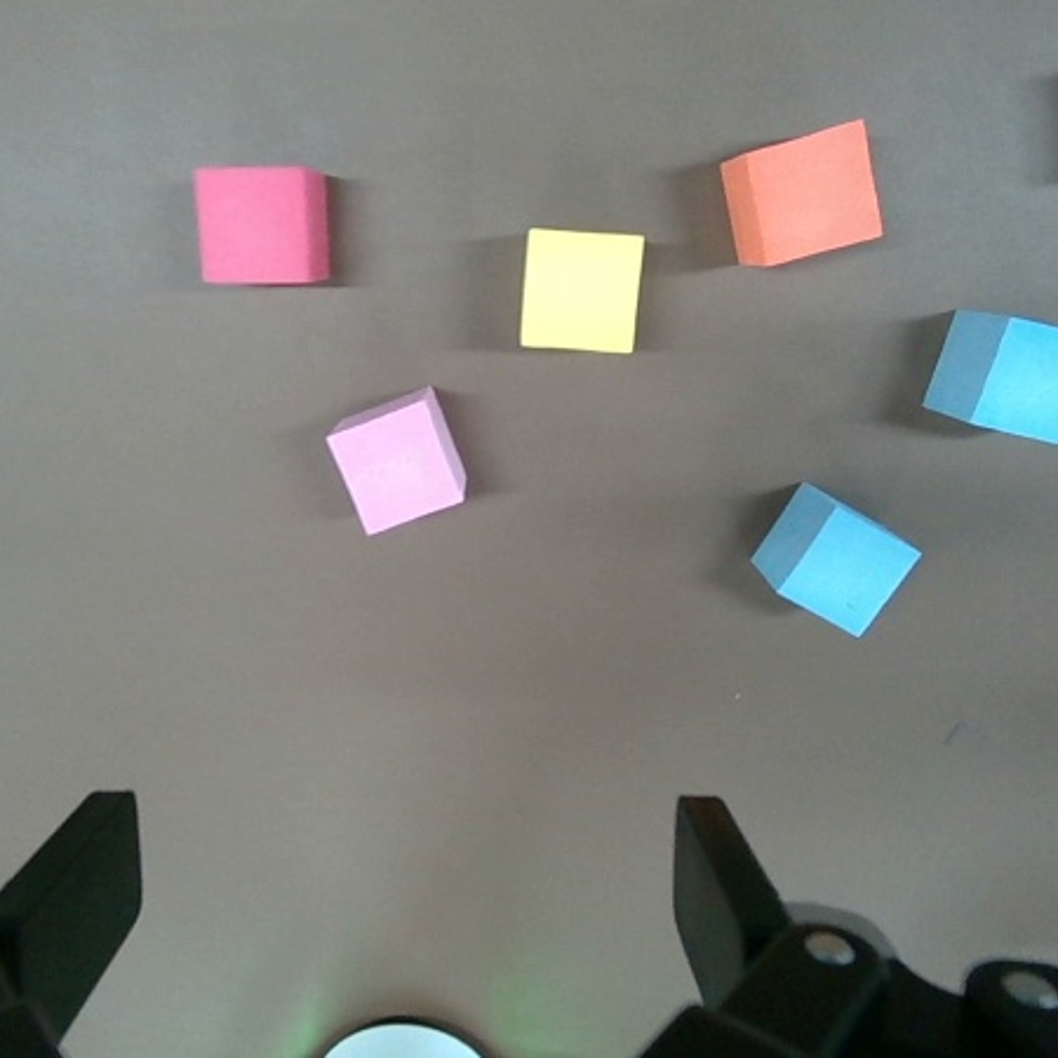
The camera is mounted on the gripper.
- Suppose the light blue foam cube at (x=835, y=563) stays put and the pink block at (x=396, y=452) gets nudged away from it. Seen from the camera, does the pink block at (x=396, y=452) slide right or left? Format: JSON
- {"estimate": "left"}
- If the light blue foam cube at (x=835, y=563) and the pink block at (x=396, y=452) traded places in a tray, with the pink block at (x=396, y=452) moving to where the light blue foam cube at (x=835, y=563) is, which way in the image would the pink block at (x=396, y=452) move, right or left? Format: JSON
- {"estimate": "right"}
